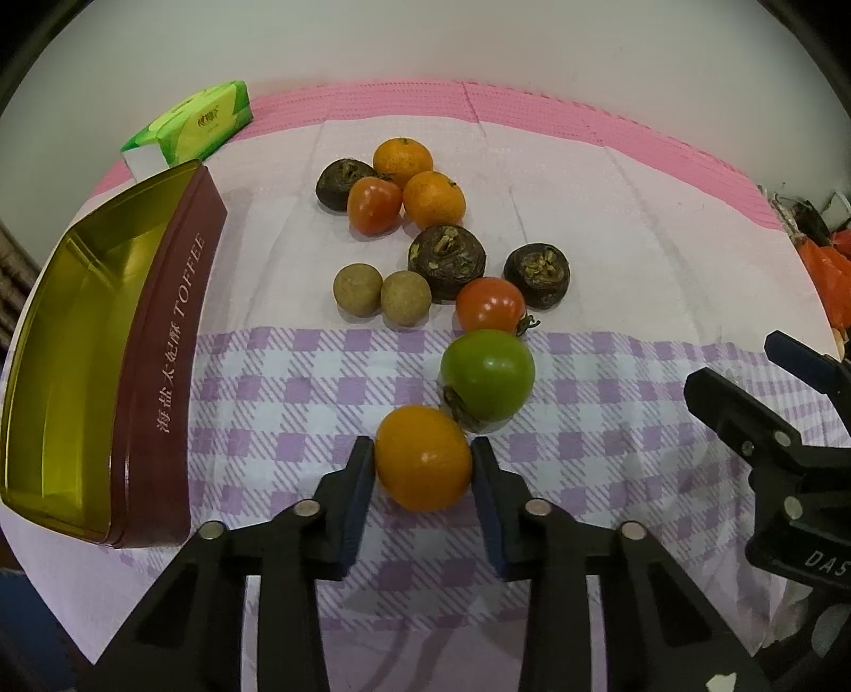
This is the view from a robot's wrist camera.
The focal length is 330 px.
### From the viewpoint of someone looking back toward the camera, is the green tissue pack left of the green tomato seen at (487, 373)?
No.

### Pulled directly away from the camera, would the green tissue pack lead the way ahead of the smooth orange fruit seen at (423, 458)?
Yes.

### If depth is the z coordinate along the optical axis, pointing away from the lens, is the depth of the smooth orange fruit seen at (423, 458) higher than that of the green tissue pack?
No.

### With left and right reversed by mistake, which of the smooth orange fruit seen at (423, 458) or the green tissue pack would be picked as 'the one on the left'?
The smooth orange fruit.

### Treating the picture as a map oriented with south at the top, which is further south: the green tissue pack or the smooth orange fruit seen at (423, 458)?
The green tissue pack.

